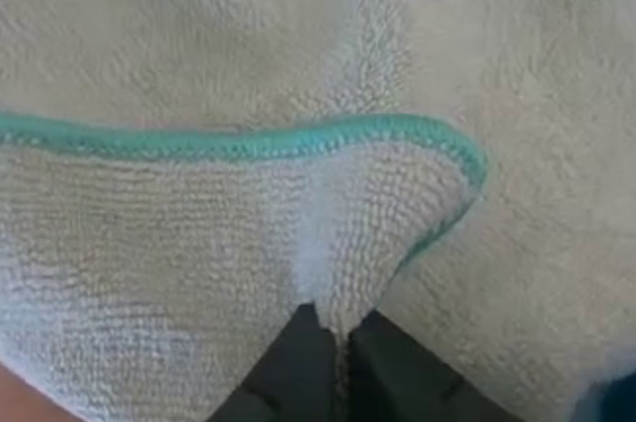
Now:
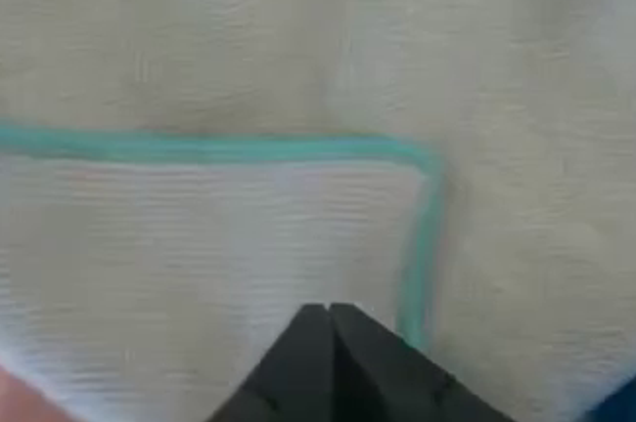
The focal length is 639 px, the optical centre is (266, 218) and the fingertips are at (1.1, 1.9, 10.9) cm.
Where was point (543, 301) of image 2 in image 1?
[554, 300]
